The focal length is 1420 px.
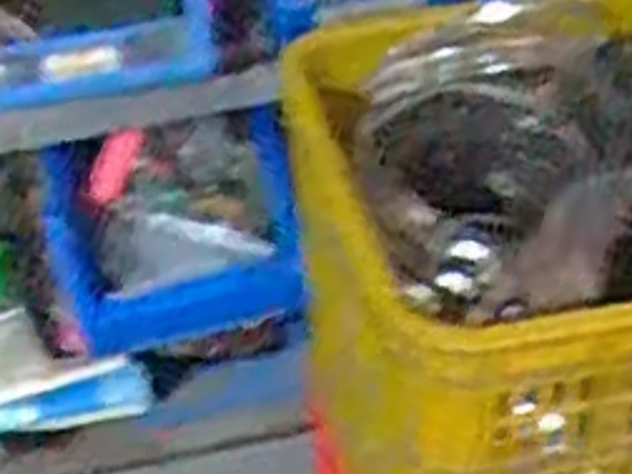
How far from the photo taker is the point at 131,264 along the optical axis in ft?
4.362

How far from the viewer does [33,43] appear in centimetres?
117.0

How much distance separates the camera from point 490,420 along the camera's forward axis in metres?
0.913

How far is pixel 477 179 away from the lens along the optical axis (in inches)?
42.53

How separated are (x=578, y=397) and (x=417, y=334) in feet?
0.371

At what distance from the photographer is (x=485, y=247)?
3.184ft

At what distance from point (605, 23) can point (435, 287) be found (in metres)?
0.260

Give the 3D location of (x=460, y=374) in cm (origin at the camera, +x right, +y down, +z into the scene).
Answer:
(9.0, 8.7, 88.9)

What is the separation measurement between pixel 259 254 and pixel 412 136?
26.3 centimetres

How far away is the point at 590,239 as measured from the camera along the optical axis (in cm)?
108.0

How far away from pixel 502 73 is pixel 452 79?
0.117 feet

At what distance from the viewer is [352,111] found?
3.510ft

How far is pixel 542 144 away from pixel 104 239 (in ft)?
1.540

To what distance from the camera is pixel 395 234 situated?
961 mm

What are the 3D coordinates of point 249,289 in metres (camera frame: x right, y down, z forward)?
(-0.061, 0.049, 1.303)

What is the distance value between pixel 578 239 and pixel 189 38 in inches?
14.20

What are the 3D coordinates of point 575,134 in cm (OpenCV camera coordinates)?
(18.5, -7.3, 101.7)

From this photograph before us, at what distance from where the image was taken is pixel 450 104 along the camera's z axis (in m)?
1.037
